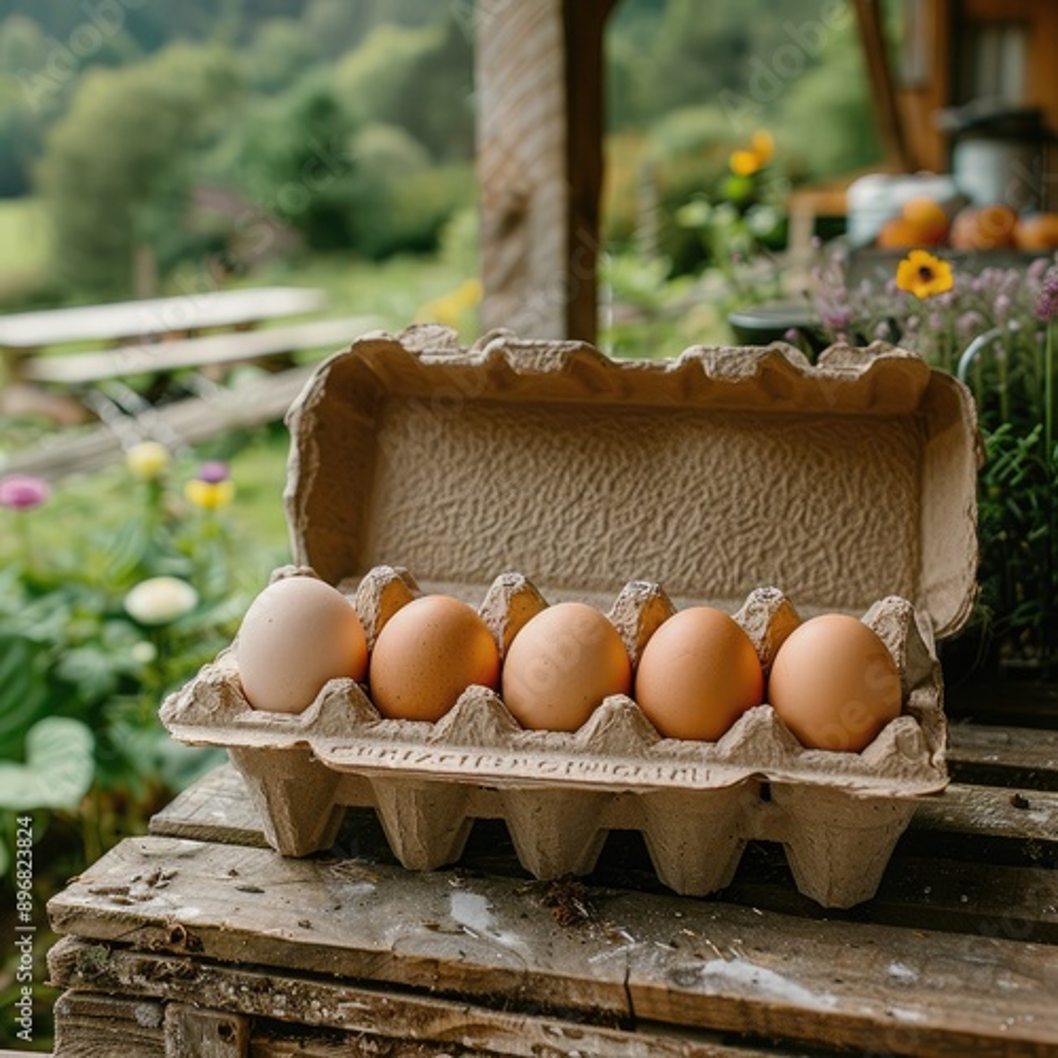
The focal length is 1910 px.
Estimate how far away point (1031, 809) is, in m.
0.664
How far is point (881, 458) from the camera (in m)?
0.730
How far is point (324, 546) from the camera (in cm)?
74.2
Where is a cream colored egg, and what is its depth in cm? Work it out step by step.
Location: (297, 644)
Edge pixels: (248, 699), (341, 595)
Size in pixels = sqrt((341 - 248)^2 + (699 - 595)^2) = 140 px
True size: about 4.6 cm
Depth = focal length * true size / size in pixels = 1910 * 4.6 / 140 = 62.8 cm
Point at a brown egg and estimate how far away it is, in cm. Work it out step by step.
Location: (834, 684)
Edge pixels: (813, 618), (858, 752)
Size in pixels = sqrt((858 - 813)^2 + (752 - 618)^2) = 141 px
True size: about 4.4 cm
Depth = focal length * true size / size in pixels = 1910 * 4.4 / 141 = 59.6 cm
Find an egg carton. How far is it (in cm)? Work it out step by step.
Location: (580, 764)
Edge pixels: (168, 726), (942, 777)
Size in pixels = sqrt((942 - 168)^2 + (777 - 726)^2) = 776 px
True size: about 24.6 cm
Depth = focal length * true size / size in pixels = 1910 * 24.6 / 776 = 60.5 cm
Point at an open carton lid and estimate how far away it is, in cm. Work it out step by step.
Location: (642, 472)
Edge pixels: (293, 453), (972, 491)
Size in pixels = sqrt((972 - 293)^2 + (491 - 453)^2) = 680 px
True size: about 26.3 cm
Depth = focal length * true size / size in pixels = 1910 * 26.3 / 680 = 73.9 cm
